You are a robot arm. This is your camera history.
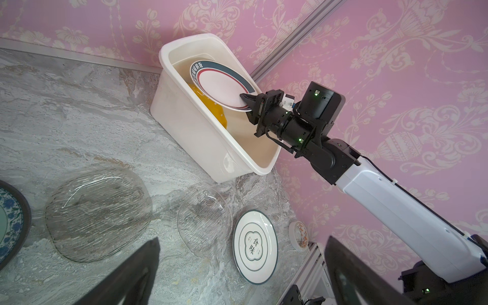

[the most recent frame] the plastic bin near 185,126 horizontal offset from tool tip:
13.0 centimeters to the left
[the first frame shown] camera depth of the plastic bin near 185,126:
40.5 centimeters
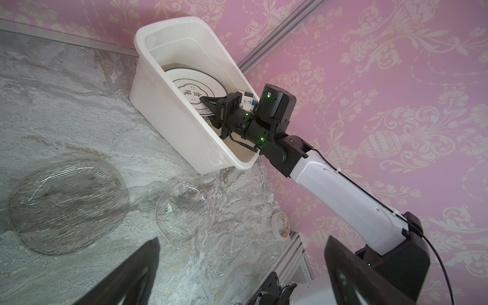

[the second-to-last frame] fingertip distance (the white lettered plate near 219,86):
39.7 centimeters
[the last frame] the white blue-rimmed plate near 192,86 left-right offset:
12.7 centimeters to the left
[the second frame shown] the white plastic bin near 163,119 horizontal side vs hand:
left
